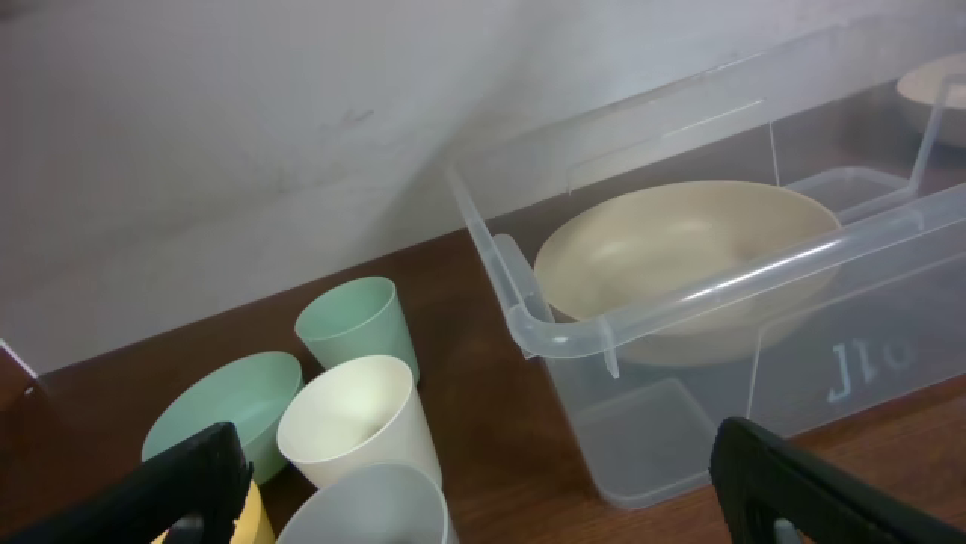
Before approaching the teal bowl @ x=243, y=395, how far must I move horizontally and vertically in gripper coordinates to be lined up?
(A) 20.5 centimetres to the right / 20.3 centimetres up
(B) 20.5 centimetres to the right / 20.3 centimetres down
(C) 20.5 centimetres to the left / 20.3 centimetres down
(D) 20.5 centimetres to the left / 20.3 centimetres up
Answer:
C
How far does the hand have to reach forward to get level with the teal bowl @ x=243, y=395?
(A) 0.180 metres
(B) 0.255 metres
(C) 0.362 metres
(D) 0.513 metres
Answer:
B
